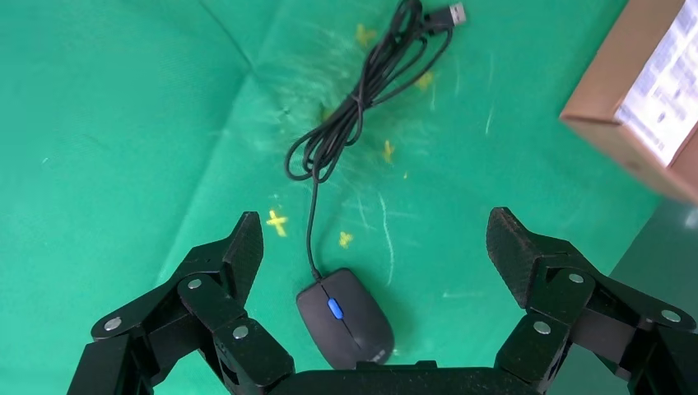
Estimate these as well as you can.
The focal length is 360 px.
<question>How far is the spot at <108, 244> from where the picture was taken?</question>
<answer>About 236 mm from the camera.</answer>
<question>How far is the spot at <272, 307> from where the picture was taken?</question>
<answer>About 287 mm from the camera.</answer>
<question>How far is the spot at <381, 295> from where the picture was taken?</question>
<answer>About 314 mm from the camera.</answer>
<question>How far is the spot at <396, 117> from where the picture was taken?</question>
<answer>About 265 mm from the camera.</answer>
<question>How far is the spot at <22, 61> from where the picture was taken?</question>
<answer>About 194 mm from the camera.</answer>
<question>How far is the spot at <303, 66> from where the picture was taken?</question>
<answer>About 236 mm from the camera.</answer>
